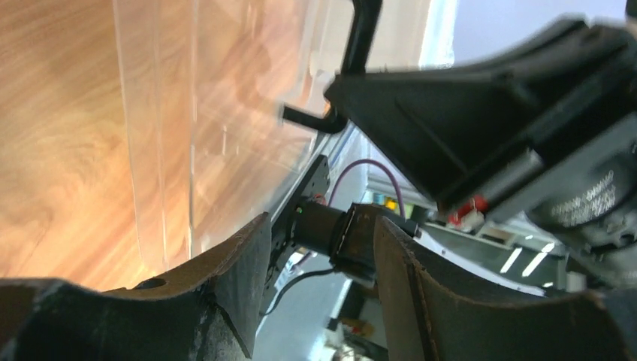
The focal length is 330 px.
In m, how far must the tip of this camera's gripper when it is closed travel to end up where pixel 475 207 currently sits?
0.073

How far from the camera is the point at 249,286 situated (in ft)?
0.334

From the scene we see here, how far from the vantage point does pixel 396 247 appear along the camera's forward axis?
0.339ft

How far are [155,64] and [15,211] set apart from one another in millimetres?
104

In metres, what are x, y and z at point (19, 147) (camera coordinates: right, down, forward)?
(-0.136, -0.016, 0.142)

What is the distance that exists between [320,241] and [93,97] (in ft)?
0.923

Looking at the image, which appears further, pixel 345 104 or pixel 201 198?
pixel 201 198

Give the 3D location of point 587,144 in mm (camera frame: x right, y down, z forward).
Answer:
(105, -16, 128)

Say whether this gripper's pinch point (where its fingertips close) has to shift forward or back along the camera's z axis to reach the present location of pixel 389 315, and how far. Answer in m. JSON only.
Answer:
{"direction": "back", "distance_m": 0.039}

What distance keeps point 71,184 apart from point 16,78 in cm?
5.4

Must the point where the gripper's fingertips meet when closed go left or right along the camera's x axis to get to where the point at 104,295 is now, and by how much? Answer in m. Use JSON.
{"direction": "left", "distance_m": 0.026}

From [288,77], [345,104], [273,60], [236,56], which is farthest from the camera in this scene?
[288,77]

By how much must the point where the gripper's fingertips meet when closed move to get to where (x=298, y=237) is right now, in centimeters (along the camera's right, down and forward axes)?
(-3.1, 5.0, 26.1)

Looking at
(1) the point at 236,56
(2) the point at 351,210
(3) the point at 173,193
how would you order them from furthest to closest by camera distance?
1. (2) the point at 351,210
2. (1) the point at 236,56
3. (3) the point at 173,193

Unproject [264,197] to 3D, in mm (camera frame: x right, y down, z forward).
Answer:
(-66, 15, 354)

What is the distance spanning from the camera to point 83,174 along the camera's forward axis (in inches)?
6.73

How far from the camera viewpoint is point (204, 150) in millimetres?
251

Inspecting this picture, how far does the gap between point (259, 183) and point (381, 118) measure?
20.2 centimetres

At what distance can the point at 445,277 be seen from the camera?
0.261 feet

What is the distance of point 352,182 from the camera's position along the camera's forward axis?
0.657 metres

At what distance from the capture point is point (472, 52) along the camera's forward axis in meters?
0.486

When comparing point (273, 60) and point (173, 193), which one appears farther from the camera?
point (273, 60)

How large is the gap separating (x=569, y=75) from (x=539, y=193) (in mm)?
49

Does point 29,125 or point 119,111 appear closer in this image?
point 29,125

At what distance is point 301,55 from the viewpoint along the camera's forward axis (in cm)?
34.8

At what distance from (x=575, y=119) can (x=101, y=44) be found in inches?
8.80

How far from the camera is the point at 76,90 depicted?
0.158 m
